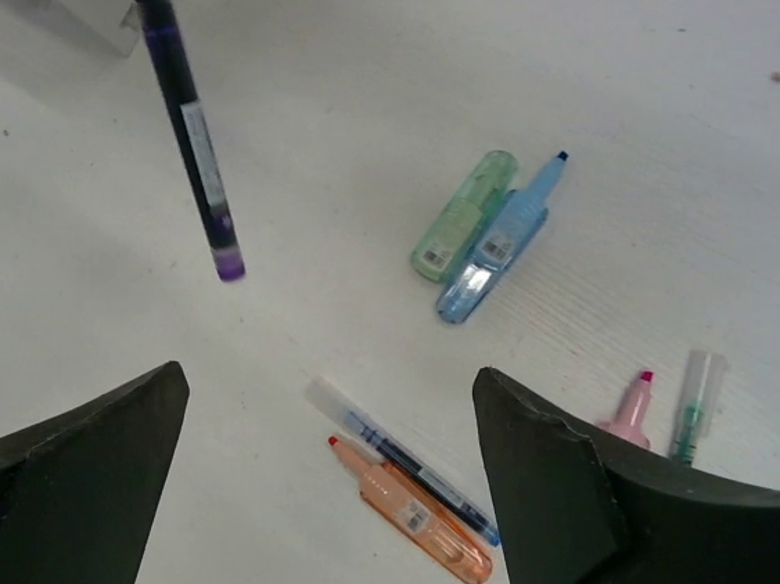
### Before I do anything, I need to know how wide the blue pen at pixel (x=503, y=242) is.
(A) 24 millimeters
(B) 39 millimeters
(A) 24 millimeters

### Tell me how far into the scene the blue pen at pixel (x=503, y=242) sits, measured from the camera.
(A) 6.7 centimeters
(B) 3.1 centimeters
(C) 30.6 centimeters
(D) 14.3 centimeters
(C) 30.6 centimeters

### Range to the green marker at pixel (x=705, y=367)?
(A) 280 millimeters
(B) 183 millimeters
(A) 280 millimeters

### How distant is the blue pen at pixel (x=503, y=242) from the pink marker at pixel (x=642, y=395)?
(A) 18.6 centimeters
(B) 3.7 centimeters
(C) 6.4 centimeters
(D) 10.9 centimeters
(D) 10.9 centimeters

